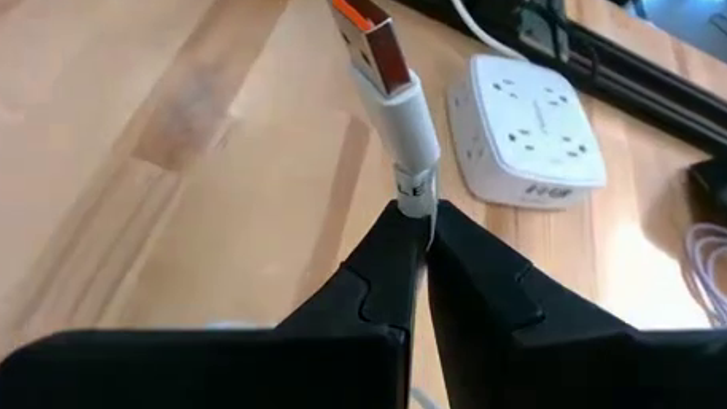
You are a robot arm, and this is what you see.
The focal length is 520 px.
1. If the white power strip tows the USB plug behind it, which way is the pair heading in the image, right or left?
right
2. Does the USB plug miss out on being the more distant of it and the white power strip from the lens?
yes
3. Which direction word would mislead someone about where the USB plug is relative to the white power strip, right or left?
right
